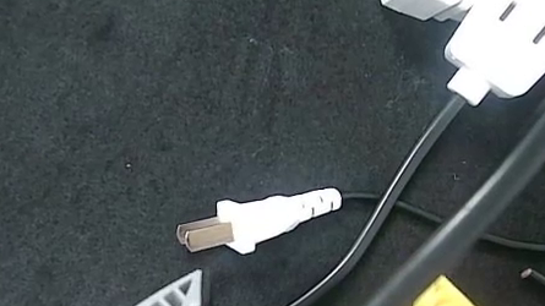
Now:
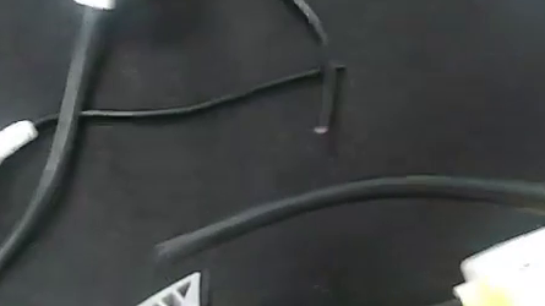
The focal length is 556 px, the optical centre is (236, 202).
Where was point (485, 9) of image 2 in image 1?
out of view
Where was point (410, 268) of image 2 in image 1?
out of view
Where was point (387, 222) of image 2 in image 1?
out of view
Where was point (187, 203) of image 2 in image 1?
out of view
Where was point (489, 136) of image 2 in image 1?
out of view
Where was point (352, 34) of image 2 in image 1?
out of view
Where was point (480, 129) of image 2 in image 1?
out of view
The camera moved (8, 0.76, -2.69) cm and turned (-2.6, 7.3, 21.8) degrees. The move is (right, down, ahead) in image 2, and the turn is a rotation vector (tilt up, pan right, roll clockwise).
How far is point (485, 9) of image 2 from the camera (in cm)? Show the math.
Same point in image 1: out of view, so can't triangulate
Depth by eye ≈ 24.6 cm
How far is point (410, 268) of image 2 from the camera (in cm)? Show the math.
Same point in image 1: out of view, so can't triangulate
Depth by eye ≈ 21.9 cm
